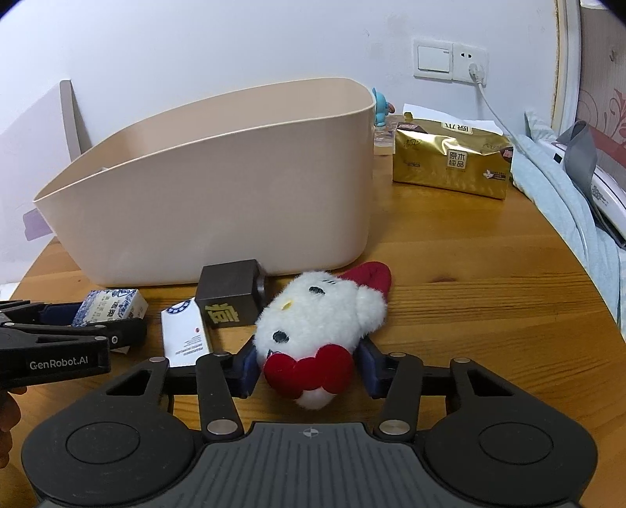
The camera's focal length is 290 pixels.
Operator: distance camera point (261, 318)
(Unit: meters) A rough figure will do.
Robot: 0.13
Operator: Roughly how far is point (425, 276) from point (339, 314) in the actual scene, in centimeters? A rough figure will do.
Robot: 12
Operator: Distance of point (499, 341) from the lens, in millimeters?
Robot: 160
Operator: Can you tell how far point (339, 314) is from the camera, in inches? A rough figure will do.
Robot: 5
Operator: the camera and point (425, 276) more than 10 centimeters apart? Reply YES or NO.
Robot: YES
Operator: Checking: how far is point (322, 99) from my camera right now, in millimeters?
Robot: 281
